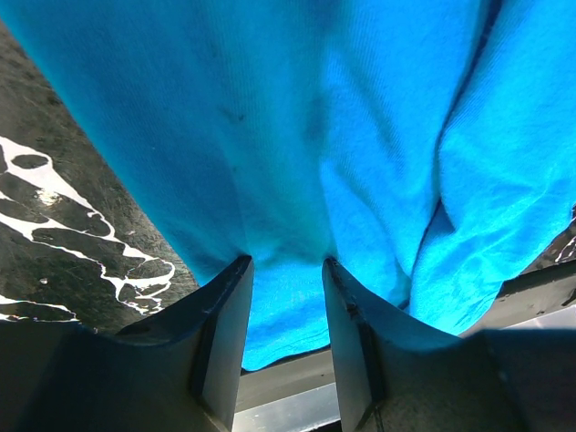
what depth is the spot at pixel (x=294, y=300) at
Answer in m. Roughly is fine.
0.18 m.

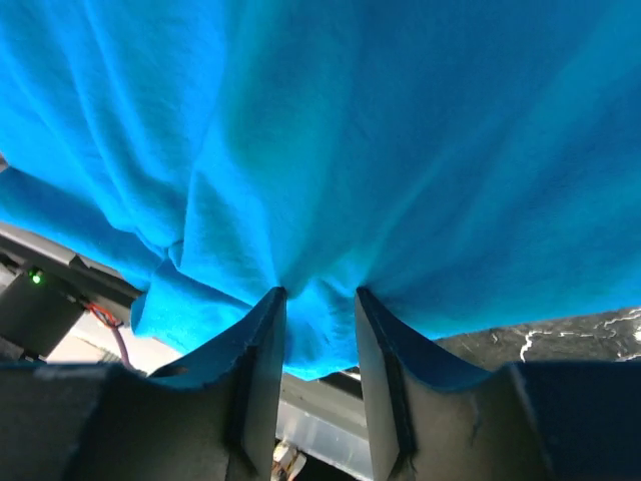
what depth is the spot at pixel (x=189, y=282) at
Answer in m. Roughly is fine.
0.17 m.

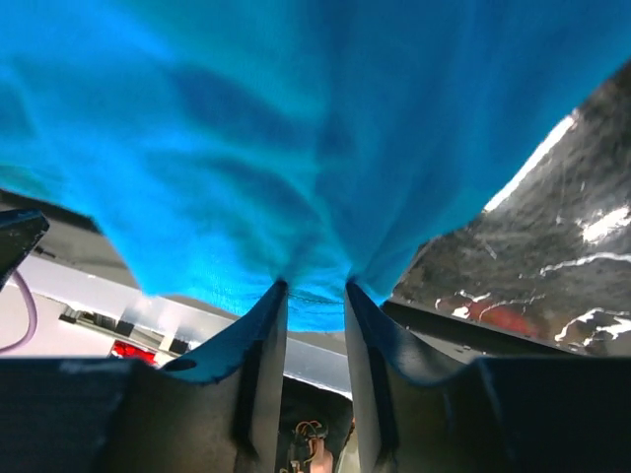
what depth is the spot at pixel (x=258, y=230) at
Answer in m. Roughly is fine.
0.11 m.

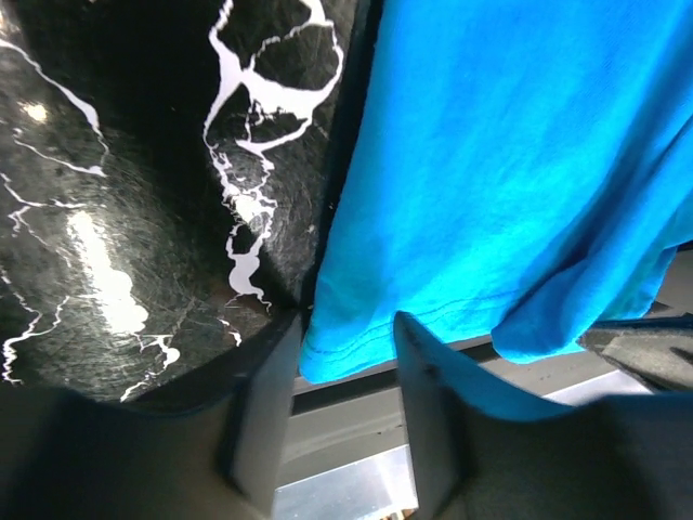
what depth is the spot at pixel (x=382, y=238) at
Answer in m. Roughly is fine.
0.12 m.

